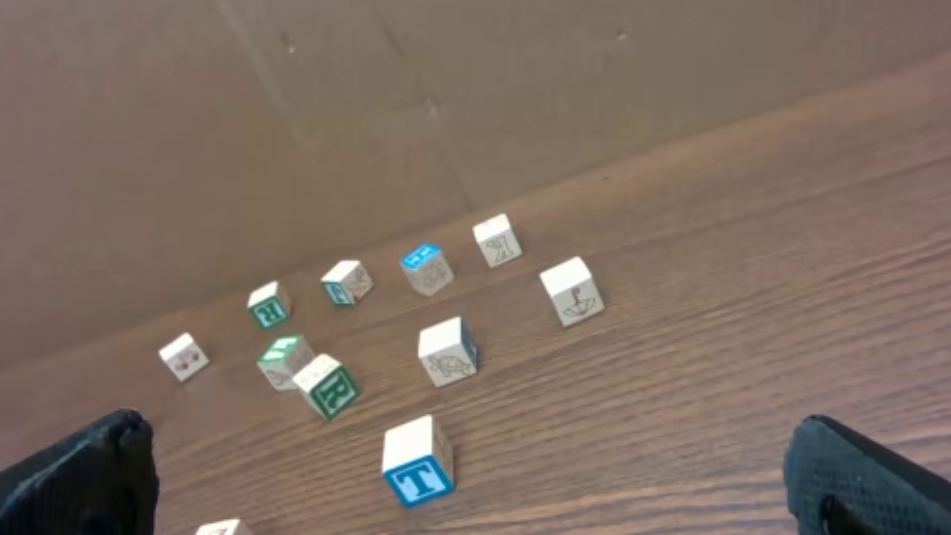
[request] If the box drawn around the pale cube at (446,345) is expanded until it covers the green-sided cube at (286,356) too, which vertical edge of the box stays where it was, the left or right one? Answer in JSON.
[reply] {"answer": "right"}
[request] If the green-sided cube at (286,356) were nudged slightly to the right from the camera's view, would the green-sided cube at (286,356) and the pale cube at (446,345) end up further apart or closer together? Answer in JSON.
[reply] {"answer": "closer together"}
[request] Printing this photo line by line beginning at the top, would the white-and-blue cube at (428,275) start printing later than the green-sided cube at (286,356)? Answer in JSON.
[reply] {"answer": "no"}
[request] If the picture were flipped upside down, would the green-sided cube at (286,356) be above the white-and-blue cube at (428,275)? Answer in JSON.
[reply] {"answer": "yes"}
